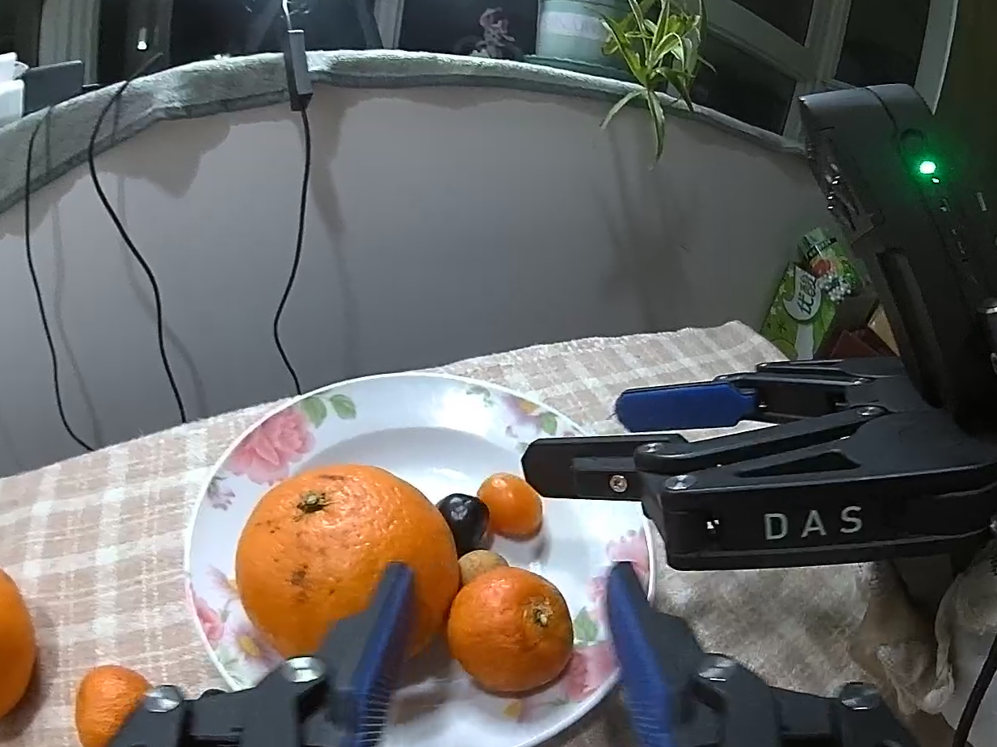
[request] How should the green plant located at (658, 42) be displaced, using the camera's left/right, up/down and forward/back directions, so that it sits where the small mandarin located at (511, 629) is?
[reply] 11.6 cm left, then 36.9 cm down, then 14.9 cm back
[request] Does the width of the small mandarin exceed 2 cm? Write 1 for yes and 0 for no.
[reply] 1
